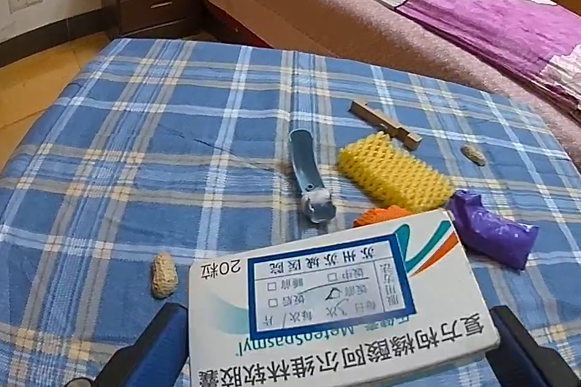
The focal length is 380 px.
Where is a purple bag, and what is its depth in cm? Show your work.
Position in the image: (508, 241)
Edge pixels: (477, 251), (497, 214)
Span in the image = √((497 − 477)² + (251 − 214)²) = 42 px
Actual span ≈ 3.1 cm
Depth = focal length × actual span ÷ span in the image = 380 × 3.1 ÷ 42 = 28.0 cm
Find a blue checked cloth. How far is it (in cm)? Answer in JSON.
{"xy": [167, 143], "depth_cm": 27.7}
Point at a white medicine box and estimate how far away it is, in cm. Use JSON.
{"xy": [363, 308], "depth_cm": 10.4}
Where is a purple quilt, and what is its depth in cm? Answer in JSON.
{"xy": [487, 25], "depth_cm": 84.8}
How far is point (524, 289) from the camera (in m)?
0.255
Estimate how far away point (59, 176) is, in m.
0.228
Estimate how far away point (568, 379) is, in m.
0.070
